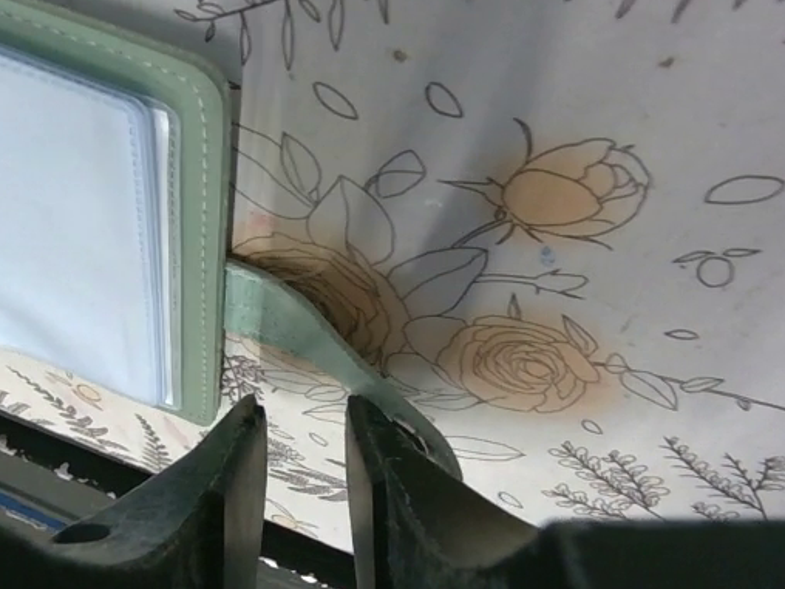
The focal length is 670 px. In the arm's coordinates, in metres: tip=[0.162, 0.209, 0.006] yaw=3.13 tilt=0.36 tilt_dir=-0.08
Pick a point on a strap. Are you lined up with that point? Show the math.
Strap: at (272, 316)
Going straight down, the gripper lands at: (313, 392)
Error right in the image ≈ -0.008 m
Error up in the image ≈ 0.026 m
Image right, in the arm's axes = (cos(yaw), sin(yaw)) = (cos(3.13), sin(3.13)) = (-1.000, 0.012)
Image up, in the arm's axes = (-sin(yaw), cos(yaw)) = (-0.012, -1.000)
Move = error right × image right + error up × image up = -0.008 × (-1.000, 0.012) + 0.026 × (-0.012, -1.000) = (0.008, -0.026) m
Target = tip + move = (0.162, 0.209) + (0.008, -0.026) = (0.170, 0.183) m
Length of the move = √(0.008² + (-0.026)²) = 0.027 m
Lined up (within 0.02 m)? 0.027 ≥ 0.02, so no
